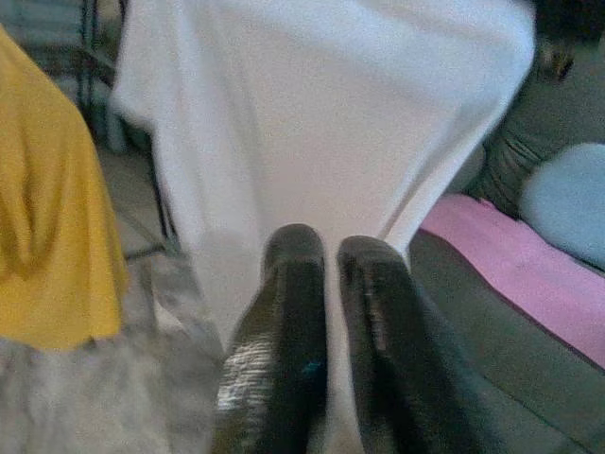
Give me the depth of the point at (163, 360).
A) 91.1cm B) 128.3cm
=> A
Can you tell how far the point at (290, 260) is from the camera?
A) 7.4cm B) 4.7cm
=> A
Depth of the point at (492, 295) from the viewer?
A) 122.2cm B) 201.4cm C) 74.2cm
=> C
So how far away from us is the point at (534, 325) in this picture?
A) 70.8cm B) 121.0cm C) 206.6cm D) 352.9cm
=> A
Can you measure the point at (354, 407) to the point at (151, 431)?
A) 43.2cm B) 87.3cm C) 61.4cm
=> B
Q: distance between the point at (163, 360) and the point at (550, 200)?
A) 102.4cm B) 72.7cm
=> A
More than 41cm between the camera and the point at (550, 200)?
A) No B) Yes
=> B
